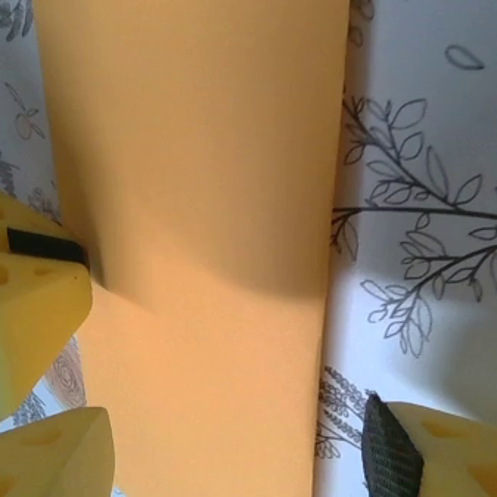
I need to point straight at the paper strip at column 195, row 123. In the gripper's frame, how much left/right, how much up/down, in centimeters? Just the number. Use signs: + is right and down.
-0.9, -3.8

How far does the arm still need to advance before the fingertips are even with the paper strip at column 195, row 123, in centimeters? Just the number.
4.4

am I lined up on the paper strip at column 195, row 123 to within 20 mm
Nope

